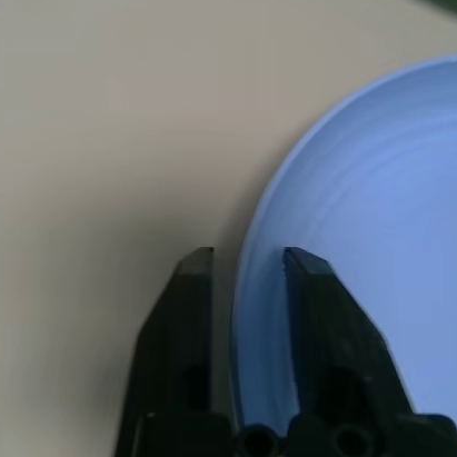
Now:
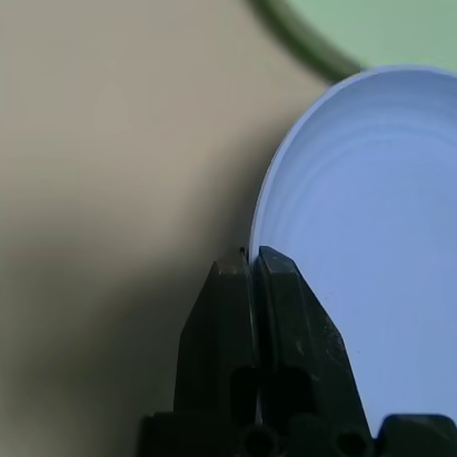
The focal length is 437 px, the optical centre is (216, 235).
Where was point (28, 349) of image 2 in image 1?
[132, 342]
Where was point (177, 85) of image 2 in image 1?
[275, 28]
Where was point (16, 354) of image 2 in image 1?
[120, 347]
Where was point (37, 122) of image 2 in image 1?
[124, 91]
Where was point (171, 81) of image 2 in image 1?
[268, 25]
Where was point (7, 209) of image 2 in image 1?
[100, 189]
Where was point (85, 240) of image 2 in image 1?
[184, 218]
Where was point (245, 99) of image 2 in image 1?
[358, 34]
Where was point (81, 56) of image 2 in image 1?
[165, 11]
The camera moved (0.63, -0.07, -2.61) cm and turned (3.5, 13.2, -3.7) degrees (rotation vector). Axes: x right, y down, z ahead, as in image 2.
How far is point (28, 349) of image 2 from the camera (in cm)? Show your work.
Match in image 1: (132, 342)
Lens distortion: small
Without the rotation = (132, 342) rotated by (-3.5, -13.2, 3.7) degrees = (10, 371)
Disparity in y = 371 - 349 = 22 px
Pixels from centre = 371 - 235 = 136 px
Depth = (focal length · move down - pixels from centre · move ahead) / disparity = (437 · (-0.07) - 136 · (-2.61)) / 22 = (-30.59 - (-354.96)) / 22 = 324.37 / 22 = 14.7 cm
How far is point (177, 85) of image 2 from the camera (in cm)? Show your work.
Match in image 1: (275, 28)
Lens distortion: small
Without the rotation = (275, 28) rotated by (-3.5, -13.2, 3.7) degrees = (186, 62)
Disparity in y = 62 - 85 = -23 px
Pixels from centre = 62 - 235 = -173 px
Depth = (focal length · move down - pixels from centre · move ahead) / disparity = (437 · (-0.07) - (-173) · (-2.61)) / (-23) = (-30.59 - 451.53) / (-23) = -482.12 / (-23) = 21.0 cm
